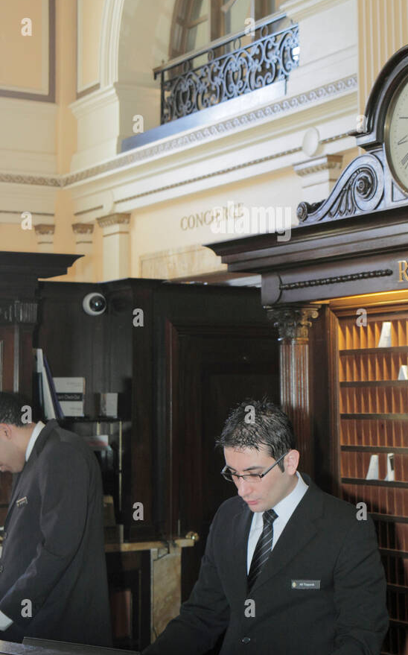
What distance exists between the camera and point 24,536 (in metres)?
4.37

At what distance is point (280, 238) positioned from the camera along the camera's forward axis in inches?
196

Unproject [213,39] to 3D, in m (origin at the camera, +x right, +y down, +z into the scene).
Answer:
(0.08, -2.68, 9.92)

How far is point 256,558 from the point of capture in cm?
346

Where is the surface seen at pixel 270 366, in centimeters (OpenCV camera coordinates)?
(48, 28, 776)

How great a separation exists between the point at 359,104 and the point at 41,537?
3.55m

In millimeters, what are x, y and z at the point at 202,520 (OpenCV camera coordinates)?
(-10, 1303, 7449)

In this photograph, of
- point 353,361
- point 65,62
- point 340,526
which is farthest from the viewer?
point 65,62

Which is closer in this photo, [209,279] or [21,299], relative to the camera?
[21,299]

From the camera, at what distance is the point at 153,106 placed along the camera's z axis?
1041cm

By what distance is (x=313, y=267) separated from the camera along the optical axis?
492 cm

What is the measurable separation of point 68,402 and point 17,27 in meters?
4.85

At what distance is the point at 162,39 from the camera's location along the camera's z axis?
10.5m

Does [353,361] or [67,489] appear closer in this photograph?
[67,489]

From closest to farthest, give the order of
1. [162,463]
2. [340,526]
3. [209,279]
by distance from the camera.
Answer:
[340,526] < [162,463] < [209,279]

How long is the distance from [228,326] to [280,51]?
2295 mm

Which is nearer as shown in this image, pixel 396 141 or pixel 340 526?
pixel 340 526

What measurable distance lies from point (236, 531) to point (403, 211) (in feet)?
5.09

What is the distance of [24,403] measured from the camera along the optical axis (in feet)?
14.8

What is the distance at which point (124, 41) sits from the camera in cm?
1038

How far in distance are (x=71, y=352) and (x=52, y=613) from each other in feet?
13.1

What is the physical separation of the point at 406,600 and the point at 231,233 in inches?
168

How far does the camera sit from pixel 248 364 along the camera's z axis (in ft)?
25.2
